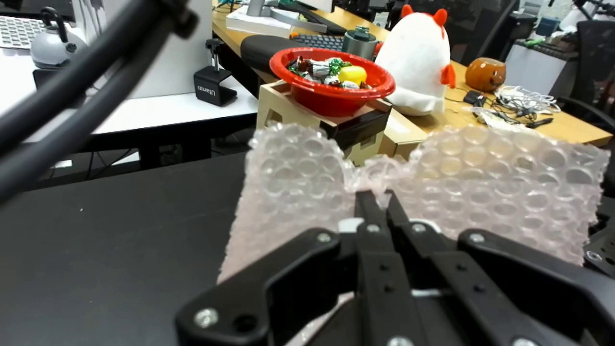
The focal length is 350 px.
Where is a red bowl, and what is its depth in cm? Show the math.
Position in the image: (334, 101)
Endpoints: (275, 73), (390, 93)
Size in the image = √((390 - 275)² + (93 - 73)²) = 117 px
Actual size ≈ 14.8 cm
Distance = focal length · actual size / size in the image = 350 · 14.8 / 117 = 44.3 cm
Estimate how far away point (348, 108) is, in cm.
46.1
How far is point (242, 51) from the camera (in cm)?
85.6
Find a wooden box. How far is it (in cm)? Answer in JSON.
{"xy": [357, 130], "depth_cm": 48.1}
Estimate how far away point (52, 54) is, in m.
0.95
